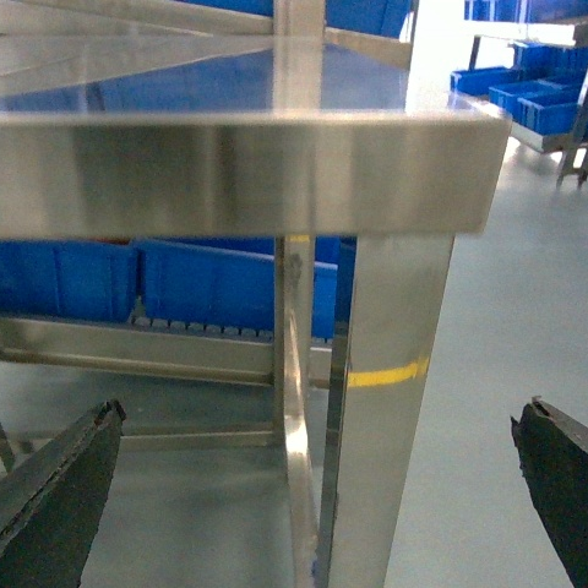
* **the desk leg at (386, 404) horizontal offset from tool tip:** Right 0.04 meters
* **the desk leg at (386, 404) forward distance from tips along the gripper's axis:** 0.10 meters
